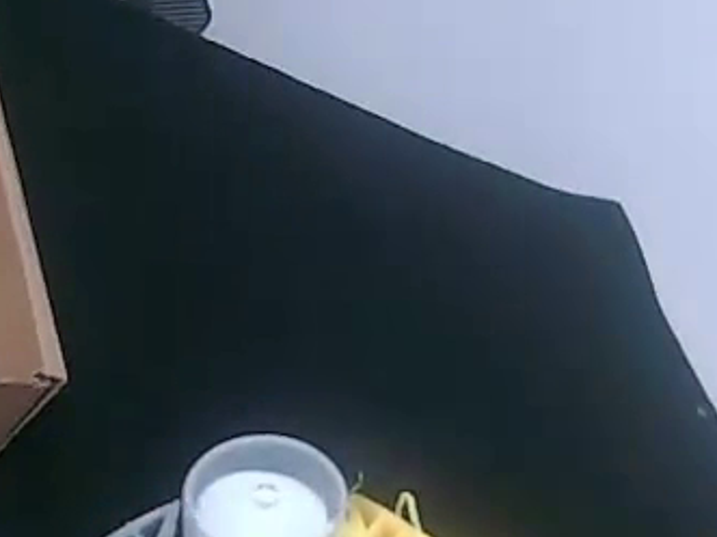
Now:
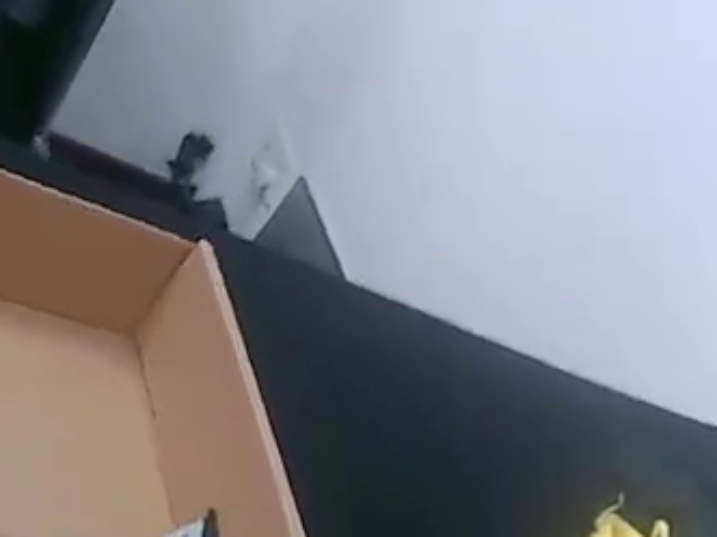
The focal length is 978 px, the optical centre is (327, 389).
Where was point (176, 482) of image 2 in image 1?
out of view
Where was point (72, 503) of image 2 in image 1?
out of view
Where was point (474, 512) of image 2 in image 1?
[290, 289]
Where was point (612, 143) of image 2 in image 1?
out of view
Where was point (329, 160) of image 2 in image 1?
out of view
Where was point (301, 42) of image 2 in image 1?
out of view
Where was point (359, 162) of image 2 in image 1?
out of view
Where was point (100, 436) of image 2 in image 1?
out of view
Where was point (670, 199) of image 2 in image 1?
out of view
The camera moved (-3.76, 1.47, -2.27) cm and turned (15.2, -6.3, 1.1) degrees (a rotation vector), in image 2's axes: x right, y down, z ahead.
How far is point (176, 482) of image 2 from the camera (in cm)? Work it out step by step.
Match in image 1: out of view, so can't triangulate
Estimated depth ≈ 35.0 cm
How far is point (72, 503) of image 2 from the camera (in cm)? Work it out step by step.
Match in image 1: out of view, so can't triangulate
Estimated depth ≈ 32.7 cm
